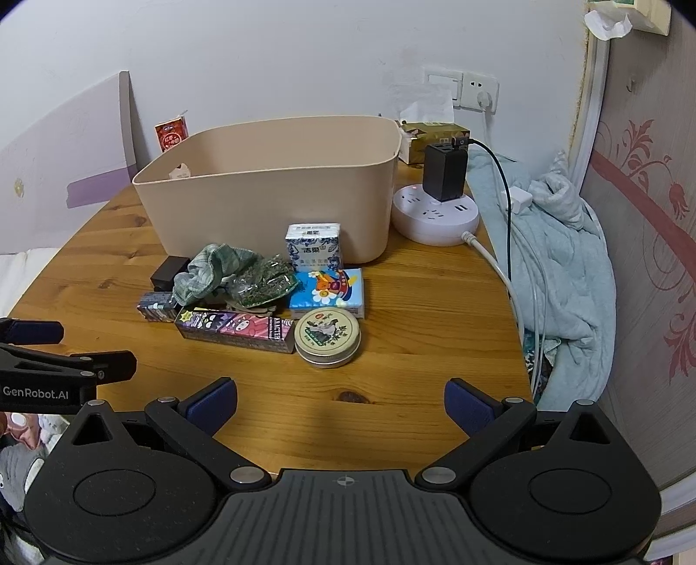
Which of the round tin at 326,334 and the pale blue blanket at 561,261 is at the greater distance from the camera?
the pale blue blanket

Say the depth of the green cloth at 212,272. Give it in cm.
27.8 centimeters

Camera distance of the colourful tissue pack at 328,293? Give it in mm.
294 millimeters

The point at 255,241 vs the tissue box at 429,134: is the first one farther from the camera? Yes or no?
no

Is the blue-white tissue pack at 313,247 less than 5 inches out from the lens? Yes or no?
no

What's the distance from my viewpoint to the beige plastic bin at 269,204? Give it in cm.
28.8 centimeters

